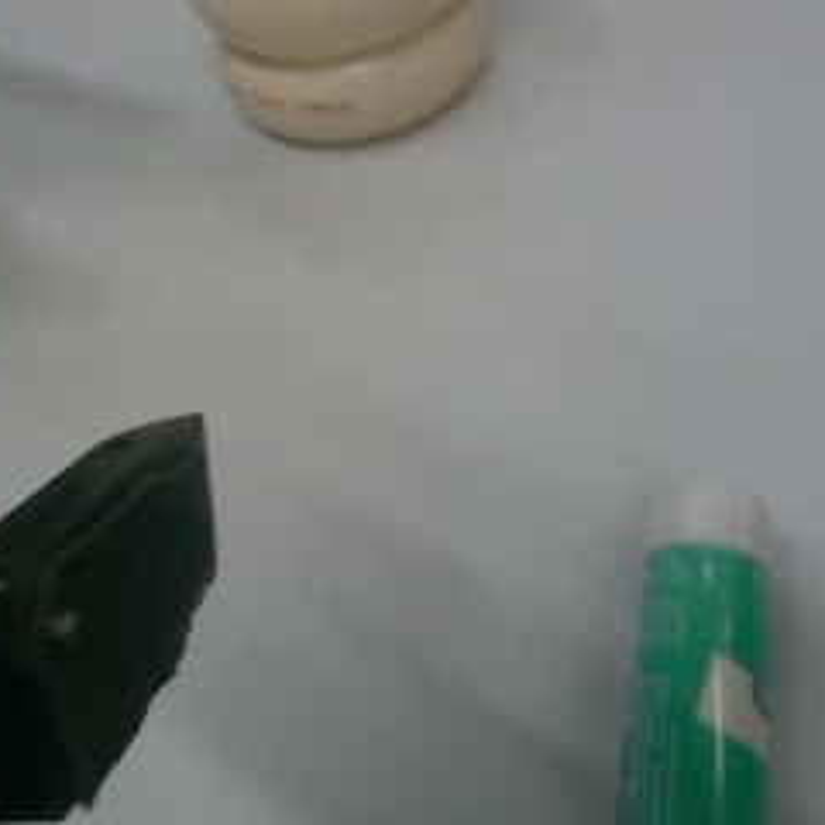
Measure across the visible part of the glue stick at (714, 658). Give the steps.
Actual size ≈ 2.3 cm
Opposite edges: (637, 658), (768, 658)
Size in the image = 768 - 637 = 131 px
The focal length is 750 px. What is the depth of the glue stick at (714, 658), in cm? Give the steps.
Depth = focal length × actual size / size in the image = 750 × 2.3 / 131 = 13.2 cm
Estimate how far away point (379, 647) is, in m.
0.17
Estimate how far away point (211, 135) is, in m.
0.29
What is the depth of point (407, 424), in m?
0.20
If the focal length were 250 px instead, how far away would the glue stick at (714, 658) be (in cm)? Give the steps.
Depth = focal length × actual size / size in the image = 250 × 2.3 / 131 = 4.4 cm
